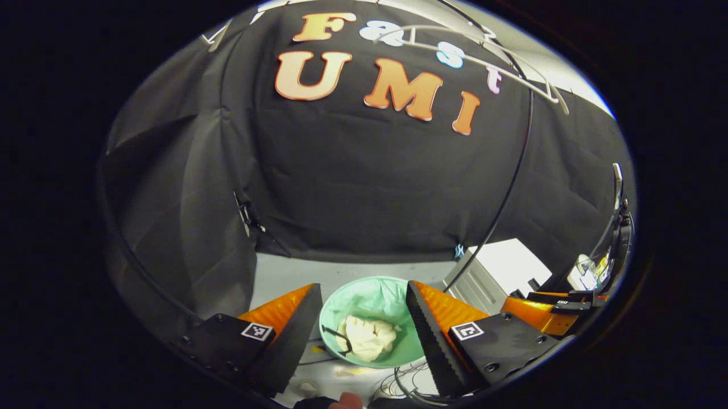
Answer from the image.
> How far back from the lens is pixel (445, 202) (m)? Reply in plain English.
The z-distance from the camera to pixel (445, 202) is 0.924 m.
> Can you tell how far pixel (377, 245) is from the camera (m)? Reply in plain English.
Pixel (377, 245) lies at roughly 1.106 m from the camera.
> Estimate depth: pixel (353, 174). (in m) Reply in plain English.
The distance between the lens and pixel (353, 174) is 0.817 m.
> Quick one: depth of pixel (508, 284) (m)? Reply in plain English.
The camera is separated from pixel (508, 284) by 0.438 m.
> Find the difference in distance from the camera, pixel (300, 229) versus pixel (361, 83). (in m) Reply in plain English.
Seen from the camera, pixel (300, 229) lies further off than pixel (361, 83) by about 0.395 m.
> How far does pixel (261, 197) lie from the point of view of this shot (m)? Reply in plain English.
From where the picture was taken, pixel (261, 197) is about 0.829 m away.
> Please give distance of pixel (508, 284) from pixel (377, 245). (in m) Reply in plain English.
The estimated distance from pixel (377, 245) to pixel (508, 284) is 0.797 m.
